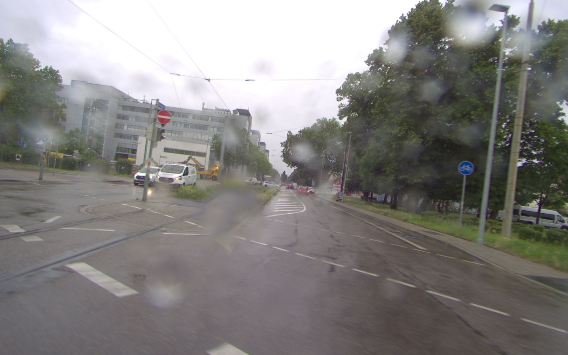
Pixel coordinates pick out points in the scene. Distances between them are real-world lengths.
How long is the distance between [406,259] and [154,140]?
11.0 metres

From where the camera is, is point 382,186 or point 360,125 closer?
point 382,186

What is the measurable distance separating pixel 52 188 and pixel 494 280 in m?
17.7

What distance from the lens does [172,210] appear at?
11801mm

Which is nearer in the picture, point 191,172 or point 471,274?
point 471,274

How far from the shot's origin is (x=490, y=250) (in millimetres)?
11345

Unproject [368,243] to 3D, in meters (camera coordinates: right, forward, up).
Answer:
(2.64, 10.18, -2.00)

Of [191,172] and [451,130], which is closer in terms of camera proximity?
[191,172]

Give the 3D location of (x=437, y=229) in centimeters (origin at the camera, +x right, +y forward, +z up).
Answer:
(758, 1618, -249)

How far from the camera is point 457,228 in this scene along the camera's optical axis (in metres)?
16.5

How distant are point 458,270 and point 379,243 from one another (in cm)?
266

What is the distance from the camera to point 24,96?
43609mm

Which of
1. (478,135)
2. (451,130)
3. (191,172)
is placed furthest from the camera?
(451,130)

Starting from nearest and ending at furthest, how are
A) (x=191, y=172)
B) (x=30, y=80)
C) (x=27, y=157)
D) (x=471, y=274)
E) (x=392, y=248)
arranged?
(x=471, y=274) < (x=392, y=248) < (x=191, y=172) < (x=27, y=157) < (x=30, y=80)

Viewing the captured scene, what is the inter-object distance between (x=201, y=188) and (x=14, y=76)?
46.0 m

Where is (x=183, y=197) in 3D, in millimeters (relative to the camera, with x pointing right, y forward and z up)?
(-5650, 18184, -1092)

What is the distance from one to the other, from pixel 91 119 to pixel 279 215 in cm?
885

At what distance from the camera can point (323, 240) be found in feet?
31.3

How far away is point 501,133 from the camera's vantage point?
2732 centimetres

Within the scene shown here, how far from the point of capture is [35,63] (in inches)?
1703

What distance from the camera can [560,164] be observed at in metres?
29.1

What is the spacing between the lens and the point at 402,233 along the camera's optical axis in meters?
14.6

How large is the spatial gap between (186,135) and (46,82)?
1651 inches
